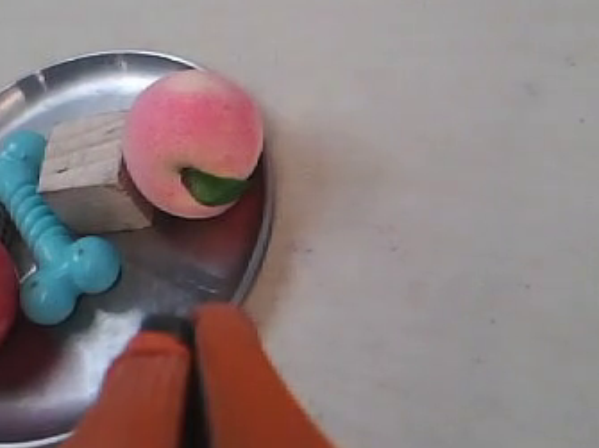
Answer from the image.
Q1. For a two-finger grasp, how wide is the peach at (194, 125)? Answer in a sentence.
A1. The peach at (194, 125) is approximately 70 mm in width.

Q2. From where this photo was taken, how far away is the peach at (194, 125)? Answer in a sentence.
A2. The peach at (194, 125) sits 445 mm from the camera.

